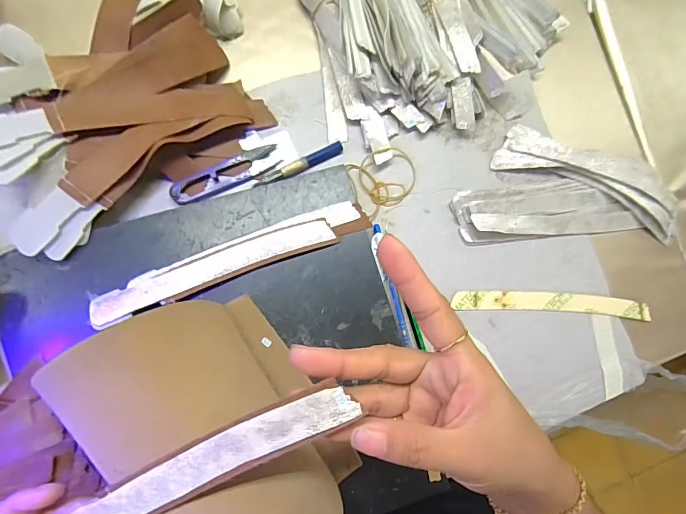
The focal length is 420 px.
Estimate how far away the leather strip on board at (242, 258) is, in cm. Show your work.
Opposite edges: (88, 313), (360, 213)
Actual size parallel to the image plane ≈ 24.1 cm
Size in pixels = √((360 - 88)² + (313 - 213)²) = 290 px
Depth = focal length × actual size / size in pixels = 420 × 24.1 / 290 = 34.9 cm
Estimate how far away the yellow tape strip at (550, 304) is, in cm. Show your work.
Opposite edges: (451, 298), (649, 309)
Actual size parallel to the image plane ≈ 19.7 cm
Size in pixels = √((649 - 451)² + (309 - 298)²) = 198 px
Depth = focal length × actual size / size in pixels = 420 × 19.7 / 198 = 41.8 cm
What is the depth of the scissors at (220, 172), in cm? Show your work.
Opposite edges: (169, 195), (276, 149)
Actual size parallel to the image plane ≈ 10.4 cm
Size in pixels = √((276 - 169)² + (195 - 149)²) = 116 px
Depth = focal length × actual size / size in pixels = 420 × 10.4 / 116 = 37.7 cm
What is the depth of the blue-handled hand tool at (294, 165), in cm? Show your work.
Opposite edges: (254, 186), (342, 145)
Actual size parallel to the image plane ≈ 8.9 cm
Size in pixels = √((342 - 254)² + (186 - 145)²) = 97 px
Depth = focal length × actual size / size in pixels = 420 × 8.9 / 97 = 38.5 cm
